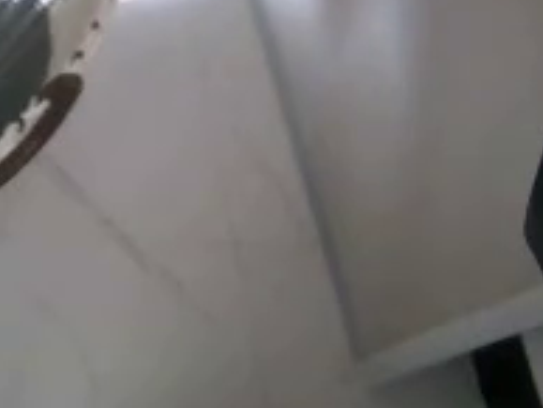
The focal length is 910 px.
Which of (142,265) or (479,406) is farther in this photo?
(479,406)

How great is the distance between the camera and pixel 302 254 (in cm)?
130.7

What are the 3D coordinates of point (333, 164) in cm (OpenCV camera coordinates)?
(8.1, -5.7, 133.1)

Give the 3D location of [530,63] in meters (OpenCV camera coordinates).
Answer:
(0.289, -0.162, 1.099)

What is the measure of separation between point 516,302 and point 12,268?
57.8 cm

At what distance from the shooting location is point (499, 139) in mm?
1129

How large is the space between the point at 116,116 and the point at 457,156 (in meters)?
0.440

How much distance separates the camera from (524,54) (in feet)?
3.631

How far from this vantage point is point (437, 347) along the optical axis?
3.884 ft

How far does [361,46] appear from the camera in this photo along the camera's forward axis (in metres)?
1.299

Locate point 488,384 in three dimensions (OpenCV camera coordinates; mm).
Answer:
(300, 256, 1372)

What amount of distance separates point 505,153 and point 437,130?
0.105 metres

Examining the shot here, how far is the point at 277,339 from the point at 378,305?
0.145 metres

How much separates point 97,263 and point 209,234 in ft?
0.584

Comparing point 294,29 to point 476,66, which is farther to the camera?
point 294,29

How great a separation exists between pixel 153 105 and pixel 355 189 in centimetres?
30.4

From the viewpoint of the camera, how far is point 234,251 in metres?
1.243

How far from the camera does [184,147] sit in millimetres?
1267

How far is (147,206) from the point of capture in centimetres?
119.1

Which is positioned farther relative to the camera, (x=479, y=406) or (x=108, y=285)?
(x=479, y=406)

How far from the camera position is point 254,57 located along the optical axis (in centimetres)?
142.4
